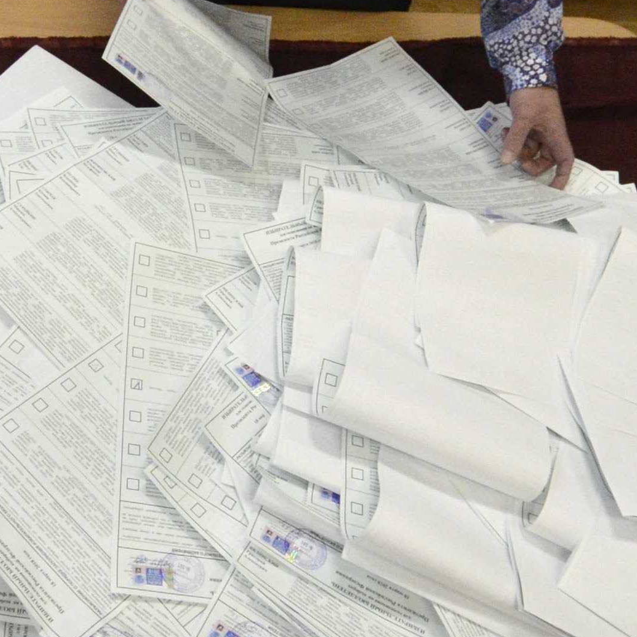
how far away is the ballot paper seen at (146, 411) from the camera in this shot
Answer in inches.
Somewhere near 43.7 in.
